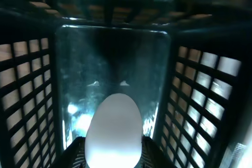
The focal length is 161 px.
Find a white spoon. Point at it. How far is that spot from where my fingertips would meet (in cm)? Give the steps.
Where the fingertips would meet: at (109, 145), depth ≈ 9.5 cm
White spoon: at (113, 133), depth ≈ 8.9 cm
Forward = object depth - fingertip depth = 8.9 - 9.5 = -0.6 cm
Right of the fingertips ≈ 0.3 cm
Down from the fingertips ≈ -0.9 cm
Total distance = sqrt(forward^2 + right^2 + down^2) = sqrt((-0.6)^2 + 0.3^2 + (-0.9)^2) = 1.1 cm
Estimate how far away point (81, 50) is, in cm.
13.6
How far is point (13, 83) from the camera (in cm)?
8.6
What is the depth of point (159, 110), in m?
0.158
